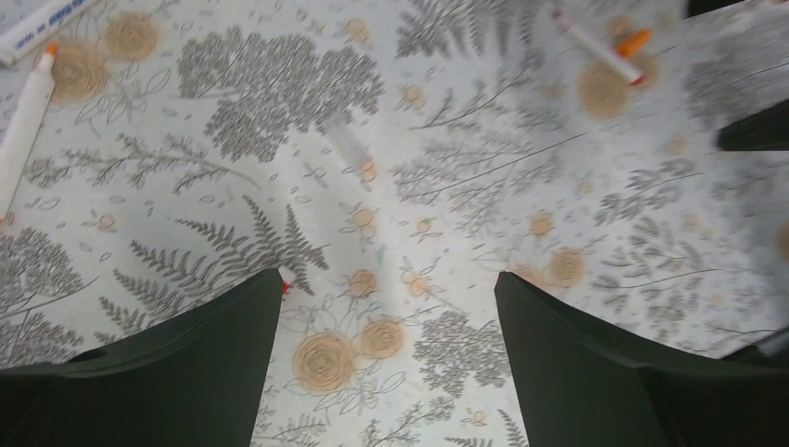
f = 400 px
what's the forward distance to the white pen near (39, 86) from the fingertips along the gripper's pointing direction
1. 13 cm 2. 8 cm 3. 4 cm
=> 1
How far do I shift left or right to line up with the white pen near (39, 86)?
1. 20 cm to the right 2. 20 cm to the left
=> 2
